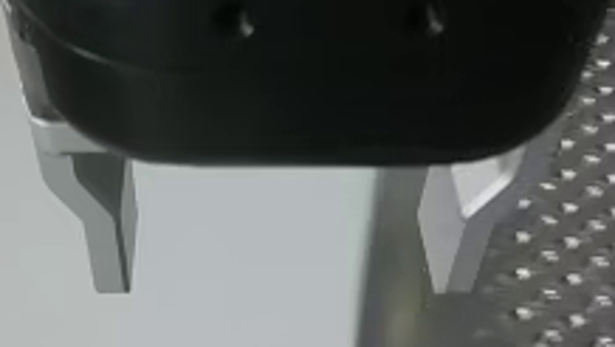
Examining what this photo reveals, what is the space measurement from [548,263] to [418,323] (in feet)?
0.218

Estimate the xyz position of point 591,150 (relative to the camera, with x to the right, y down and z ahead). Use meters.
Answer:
(0.132, -0.010, 0.419)

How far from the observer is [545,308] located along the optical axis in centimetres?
35.7

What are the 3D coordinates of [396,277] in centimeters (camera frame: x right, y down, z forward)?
(3.7, 4.4, 36.6)

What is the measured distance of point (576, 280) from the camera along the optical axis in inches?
14.54

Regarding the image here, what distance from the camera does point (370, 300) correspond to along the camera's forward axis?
1.177 feet

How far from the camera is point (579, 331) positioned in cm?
35.0

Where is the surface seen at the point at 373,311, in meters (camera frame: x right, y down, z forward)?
(0.027, 0.057, 0.355)

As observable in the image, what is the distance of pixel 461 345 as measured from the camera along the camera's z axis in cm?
34.4

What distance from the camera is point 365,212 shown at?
39.7 cm

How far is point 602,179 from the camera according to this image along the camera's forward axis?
407 mm

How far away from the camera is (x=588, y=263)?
1.233 ft

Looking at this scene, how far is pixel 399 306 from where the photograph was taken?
35.7cm
